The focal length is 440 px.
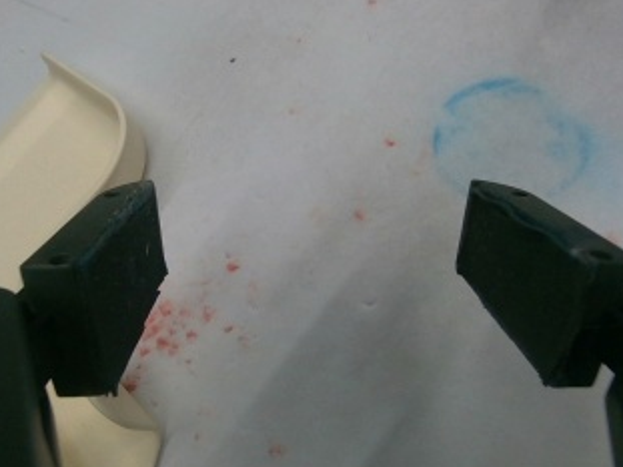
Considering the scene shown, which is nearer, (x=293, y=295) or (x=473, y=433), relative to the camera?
(x=473, y=433)

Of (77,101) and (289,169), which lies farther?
(77,101)

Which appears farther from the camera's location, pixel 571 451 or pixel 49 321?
pixel 571 451

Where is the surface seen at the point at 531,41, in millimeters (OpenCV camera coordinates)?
(77, -68, 156)

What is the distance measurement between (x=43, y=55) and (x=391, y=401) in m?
0.214

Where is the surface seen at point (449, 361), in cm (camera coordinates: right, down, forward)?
(3.7, 3.5, 12.0)

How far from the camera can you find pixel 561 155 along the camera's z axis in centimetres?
13.7

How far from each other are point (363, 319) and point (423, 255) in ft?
0.088

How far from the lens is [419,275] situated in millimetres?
132

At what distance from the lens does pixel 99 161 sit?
0.182m

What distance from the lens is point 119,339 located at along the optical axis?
8.3 centimetres

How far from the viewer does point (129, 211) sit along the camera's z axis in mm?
90

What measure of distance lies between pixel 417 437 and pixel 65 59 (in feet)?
0.787

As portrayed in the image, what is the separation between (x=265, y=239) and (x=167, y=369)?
0.053 m

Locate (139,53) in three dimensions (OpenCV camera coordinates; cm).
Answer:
(-8.4, -8.8, 20.8)

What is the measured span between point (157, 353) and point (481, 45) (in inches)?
6.19

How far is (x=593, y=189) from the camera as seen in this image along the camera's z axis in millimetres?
130

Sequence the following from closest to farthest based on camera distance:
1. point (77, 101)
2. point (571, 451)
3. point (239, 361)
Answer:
point (571, 451), point (239, 361), point (77, 101)

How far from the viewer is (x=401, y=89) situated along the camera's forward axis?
161 millimetres

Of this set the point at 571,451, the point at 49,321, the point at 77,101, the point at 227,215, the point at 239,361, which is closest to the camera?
the point at 49,321

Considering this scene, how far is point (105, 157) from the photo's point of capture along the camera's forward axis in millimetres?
182

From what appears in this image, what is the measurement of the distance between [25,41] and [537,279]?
28.4cm

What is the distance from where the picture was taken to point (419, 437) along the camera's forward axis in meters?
0.114
